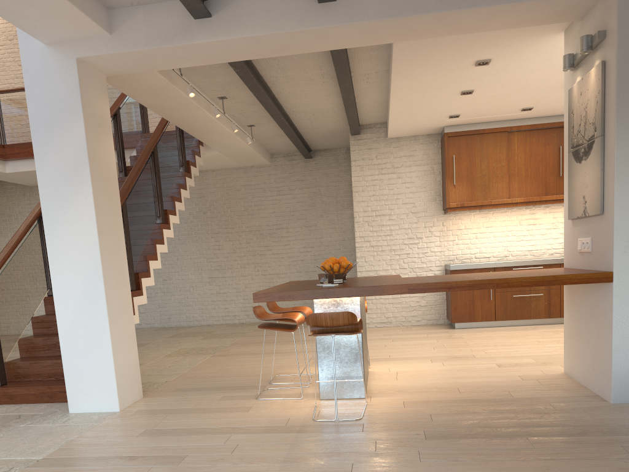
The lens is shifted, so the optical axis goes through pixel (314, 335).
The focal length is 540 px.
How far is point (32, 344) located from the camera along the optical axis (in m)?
5.34

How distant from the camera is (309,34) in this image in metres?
3.88

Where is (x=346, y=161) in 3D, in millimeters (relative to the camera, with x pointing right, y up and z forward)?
(573, 3102, 9522)

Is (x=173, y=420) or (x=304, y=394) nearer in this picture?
(x=173, y=420)

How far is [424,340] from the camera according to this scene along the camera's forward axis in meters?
6.85

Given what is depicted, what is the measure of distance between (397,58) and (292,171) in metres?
5.14

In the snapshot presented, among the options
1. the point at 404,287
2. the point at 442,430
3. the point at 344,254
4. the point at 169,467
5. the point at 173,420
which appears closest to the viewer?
the point at 169,467

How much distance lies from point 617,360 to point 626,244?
786 millimetres

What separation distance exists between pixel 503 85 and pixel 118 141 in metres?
5.08

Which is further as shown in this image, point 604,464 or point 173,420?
point 173,420

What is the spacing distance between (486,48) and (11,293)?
4916 millimetres

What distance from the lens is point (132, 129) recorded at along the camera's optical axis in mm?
7993

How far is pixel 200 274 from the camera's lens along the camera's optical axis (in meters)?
10.2

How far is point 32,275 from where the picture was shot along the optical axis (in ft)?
18.2

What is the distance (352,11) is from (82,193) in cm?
241

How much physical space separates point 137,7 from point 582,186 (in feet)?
11.6

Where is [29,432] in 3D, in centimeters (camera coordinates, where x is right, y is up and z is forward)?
(-213, -72, 399)

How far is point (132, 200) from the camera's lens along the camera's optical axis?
19.4ft

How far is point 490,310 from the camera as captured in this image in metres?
7.51

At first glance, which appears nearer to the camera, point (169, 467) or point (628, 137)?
point (169, 467)

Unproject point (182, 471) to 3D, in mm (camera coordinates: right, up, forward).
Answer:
(-751, -767, 3039)

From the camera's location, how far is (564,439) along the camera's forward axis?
3124 millimetres

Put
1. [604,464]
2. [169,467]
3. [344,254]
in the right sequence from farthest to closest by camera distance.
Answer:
[344,254] > [169,467] > [604,464]
